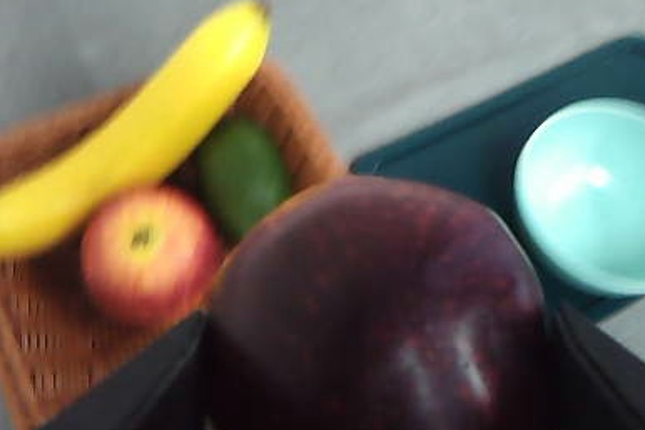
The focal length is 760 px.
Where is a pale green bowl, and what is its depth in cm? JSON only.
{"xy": [619, 193], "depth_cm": 49.6}
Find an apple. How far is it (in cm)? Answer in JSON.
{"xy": [151, 251], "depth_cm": 37.3}
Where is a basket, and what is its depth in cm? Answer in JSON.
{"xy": [50, 347], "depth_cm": 38.7}
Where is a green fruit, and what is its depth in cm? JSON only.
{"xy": [244, 181], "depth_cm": 41.0}
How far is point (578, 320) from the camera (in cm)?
11.5
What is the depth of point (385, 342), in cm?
10.2
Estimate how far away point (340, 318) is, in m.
0.104
